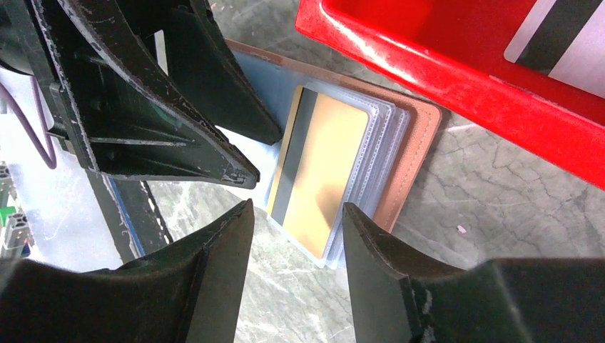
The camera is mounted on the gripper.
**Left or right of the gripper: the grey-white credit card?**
right

